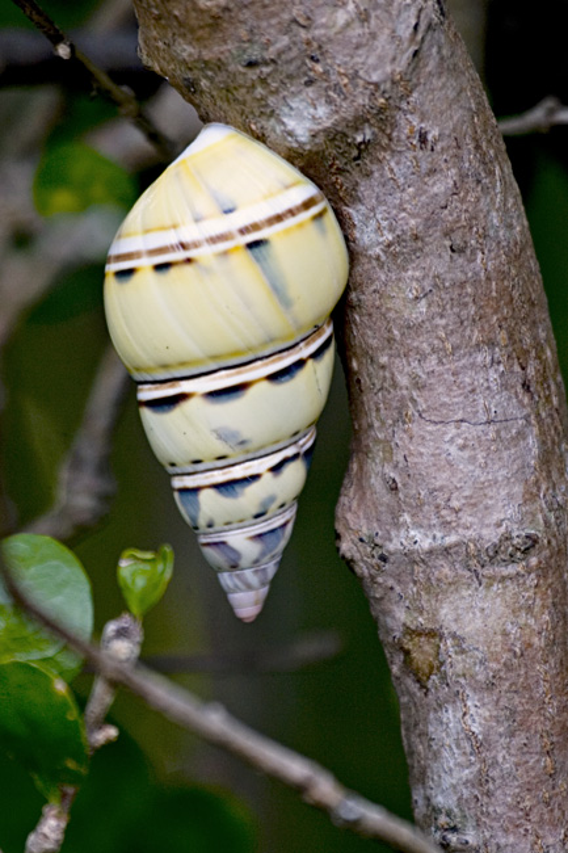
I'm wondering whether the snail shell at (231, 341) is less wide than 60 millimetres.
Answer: Yes.
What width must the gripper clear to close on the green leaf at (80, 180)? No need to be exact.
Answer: Approx. 10 millimetres.
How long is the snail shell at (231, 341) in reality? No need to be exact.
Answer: Approx. 51 millimetres.
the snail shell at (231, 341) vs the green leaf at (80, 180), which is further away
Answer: The green leaf.
